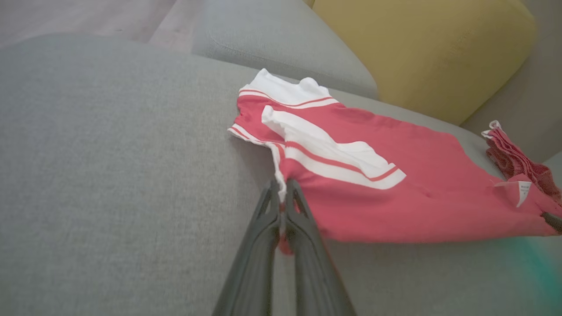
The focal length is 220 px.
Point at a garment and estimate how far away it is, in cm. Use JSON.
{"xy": [397, 189], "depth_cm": 20.9}
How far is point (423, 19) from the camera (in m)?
0.61
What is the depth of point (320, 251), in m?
0.07
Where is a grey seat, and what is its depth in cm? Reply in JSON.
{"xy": [131, 181], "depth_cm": 16.5}
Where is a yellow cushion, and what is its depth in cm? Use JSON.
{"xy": [441, 49], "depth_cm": 55.9}
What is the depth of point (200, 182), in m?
0.18
